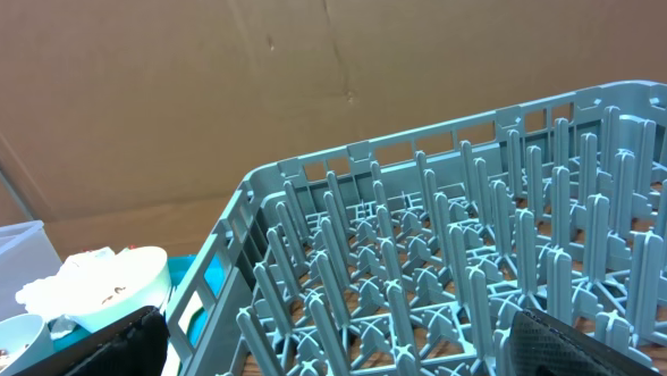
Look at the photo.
From where this photo was taken, how far away is the point at [120, 189]?
790 mm
For this image, determine the depth of the point at [52, 328].
430 mm
the camera and the point at [35, 194] less than 2100 mm apart?
yes
300 mm: is the point at [205, 141] farther than that from the camera?
yes
